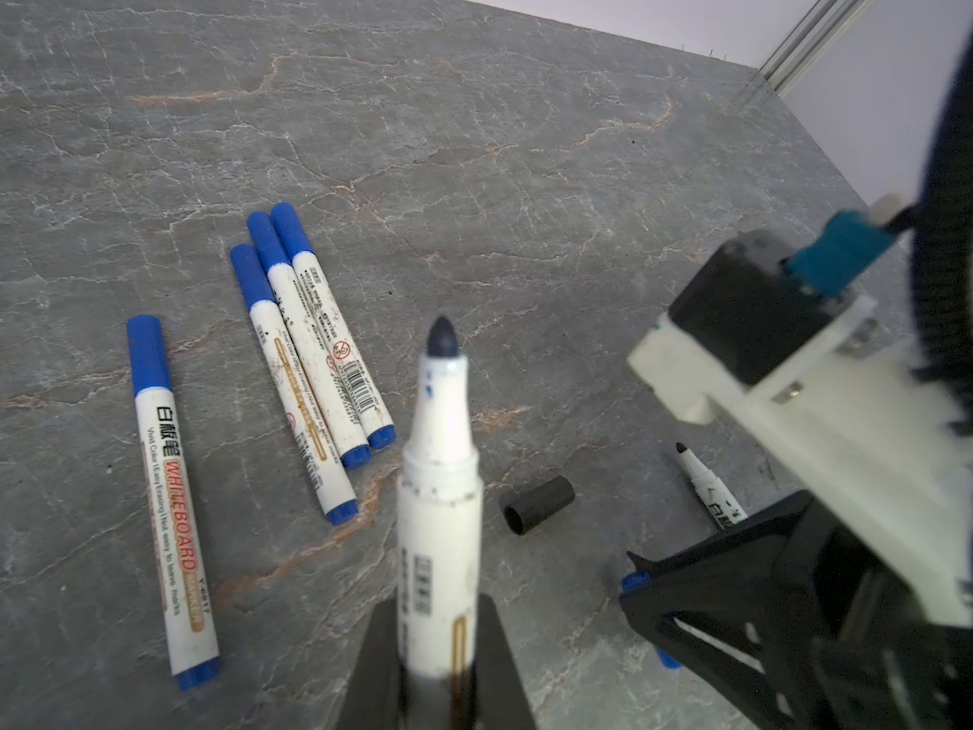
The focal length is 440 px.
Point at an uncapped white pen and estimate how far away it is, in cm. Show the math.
Pixel: (440, 500)
Edges: (397, 543), (481, 545)
Size in pixels = √((481 - 397)² + (545 - 543)²) = 84 px
Real size ≈ 1.2 cm
Distance = focal length × real size / size in pixels = 440 × 1.2 / 84 = 6.3 cm
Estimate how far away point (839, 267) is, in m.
0.100
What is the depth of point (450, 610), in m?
0.063
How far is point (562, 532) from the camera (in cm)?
21.0
